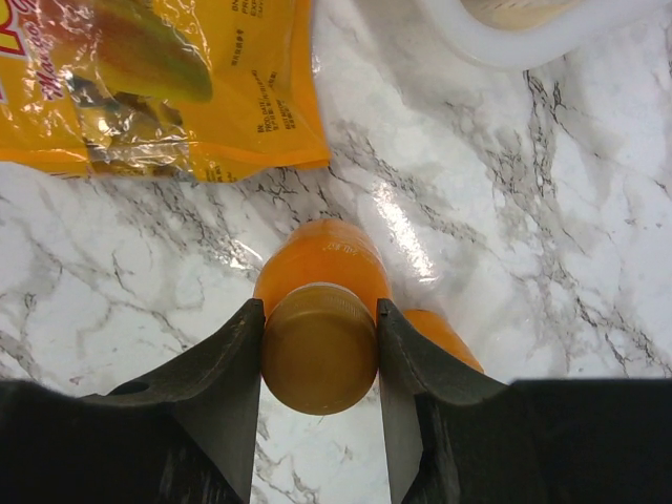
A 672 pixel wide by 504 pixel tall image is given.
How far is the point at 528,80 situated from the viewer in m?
0.255

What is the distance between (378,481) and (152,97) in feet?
1.087

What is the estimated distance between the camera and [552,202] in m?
0.279

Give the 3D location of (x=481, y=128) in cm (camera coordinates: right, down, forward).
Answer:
(9.1, -8.0, 26.3)

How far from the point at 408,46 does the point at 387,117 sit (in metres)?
0.042

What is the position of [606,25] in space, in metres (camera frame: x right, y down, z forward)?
(0.101, -0.086, 0.153)

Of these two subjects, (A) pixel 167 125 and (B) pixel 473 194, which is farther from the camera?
(B) pixel 473 194

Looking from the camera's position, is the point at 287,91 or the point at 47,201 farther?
the point at 47,201

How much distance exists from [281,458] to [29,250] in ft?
0.802

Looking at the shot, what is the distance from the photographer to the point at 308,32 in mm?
223

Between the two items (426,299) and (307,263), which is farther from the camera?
(426,299)

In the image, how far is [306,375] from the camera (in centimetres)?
13.1

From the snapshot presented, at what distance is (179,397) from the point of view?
0.233 ft

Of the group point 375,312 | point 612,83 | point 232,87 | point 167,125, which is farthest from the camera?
point 612,83

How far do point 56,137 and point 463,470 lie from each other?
0.231 meters

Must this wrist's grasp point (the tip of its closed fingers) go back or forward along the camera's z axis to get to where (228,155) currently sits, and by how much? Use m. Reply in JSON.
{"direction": "forward", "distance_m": 0.064}

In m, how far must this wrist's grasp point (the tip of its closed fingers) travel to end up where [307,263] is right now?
0.023

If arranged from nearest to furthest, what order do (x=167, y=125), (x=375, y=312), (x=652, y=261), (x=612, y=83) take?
1. (x=375, y=312)
2. (x=167, y=125)
3. (x=612, y=83)
4. (x=652, y=261)

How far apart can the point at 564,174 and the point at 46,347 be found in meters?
0.388

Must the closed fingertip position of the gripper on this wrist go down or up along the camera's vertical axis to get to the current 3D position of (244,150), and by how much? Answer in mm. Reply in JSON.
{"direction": "up", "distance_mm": 72}

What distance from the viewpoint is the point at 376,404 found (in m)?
0.324

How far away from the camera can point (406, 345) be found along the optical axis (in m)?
0.098

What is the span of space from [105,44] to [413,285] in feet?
0.738

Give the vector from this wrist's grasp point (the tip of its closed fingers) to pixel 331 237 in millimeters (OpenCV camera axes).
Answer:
(3, -27, 31)

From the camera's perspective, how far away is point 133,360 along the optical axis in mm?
308

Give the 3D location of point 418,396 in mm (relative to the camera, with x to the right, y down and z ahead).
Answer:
(14, 25, 73)

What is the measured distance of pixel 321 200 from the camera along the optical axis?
0.275 meters
